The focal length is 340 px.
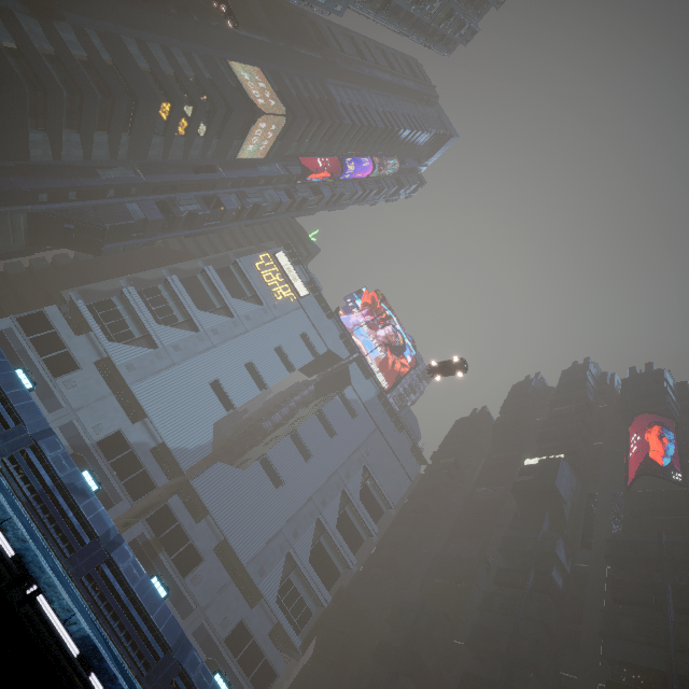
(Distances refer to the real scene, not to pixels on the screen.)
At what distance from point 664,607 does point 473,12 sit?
79.7 meters

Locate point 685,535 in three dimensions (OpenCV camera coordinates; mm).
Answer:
(32825, 18409, 33188)

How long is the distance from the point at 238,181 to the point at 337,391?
3923 cm

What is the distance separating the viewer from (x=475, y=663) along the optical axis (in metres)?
34.1

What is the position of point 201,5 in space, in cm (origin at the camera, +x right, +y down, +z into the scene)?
(-1771, -4205, 4278)

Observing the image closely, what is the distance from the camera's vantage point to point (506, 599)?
37.2m

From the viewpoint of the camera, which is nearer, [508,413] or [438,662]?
[438,662]

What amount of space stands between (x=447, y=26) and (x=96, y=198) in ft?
183

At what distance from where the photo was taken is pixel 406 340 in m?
77.4

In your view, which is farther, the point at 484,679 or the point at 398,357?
the point at 398,357

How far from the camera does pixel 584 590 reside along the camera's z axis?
123ft

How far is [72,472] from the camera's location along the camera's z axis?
52.2 ft

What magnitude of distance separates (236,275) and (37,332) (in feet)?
87.9

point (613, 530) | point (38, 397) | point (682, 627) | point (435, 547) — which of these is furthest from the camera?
point (435, 547)

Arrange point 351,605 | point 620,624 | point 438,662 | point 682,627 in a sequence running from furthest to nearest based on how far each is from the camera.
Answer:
point 351,605
point 438,662
point 620,624
point 682,627

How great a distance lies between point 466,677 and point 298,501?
25.8 metres

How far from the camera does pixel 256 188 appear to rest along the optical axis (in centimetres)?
5828

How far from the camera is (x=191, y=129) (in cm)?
4359

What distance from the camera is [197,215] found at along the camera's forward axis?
5028 cm

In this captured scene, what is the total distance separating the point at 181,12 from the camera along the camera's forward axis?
40969 millimetres

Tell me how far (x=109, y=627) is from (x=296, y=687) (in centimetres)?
4732

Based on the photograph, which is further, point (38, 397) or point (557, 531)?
point (557, 531)

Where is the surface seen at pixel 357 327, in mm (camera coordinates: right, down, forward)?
(2700, -3348, 69125)
